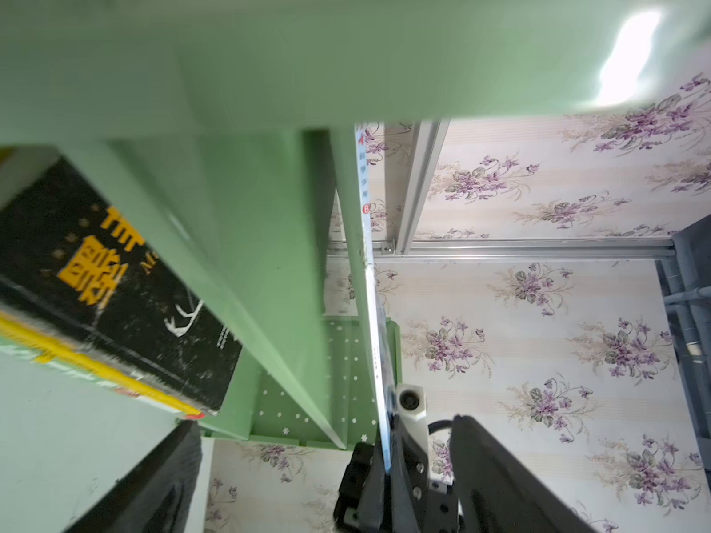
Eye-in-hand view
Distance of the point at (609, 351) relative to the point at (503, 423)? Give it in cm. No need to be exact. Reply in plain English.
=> Best guess: 26 cm.
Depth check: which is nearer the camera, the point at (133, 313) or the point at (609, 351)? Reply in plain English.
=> Should be the point at (133, 313).
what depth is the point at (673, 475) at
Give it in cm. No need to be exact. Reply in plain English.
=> Around 63 cm.
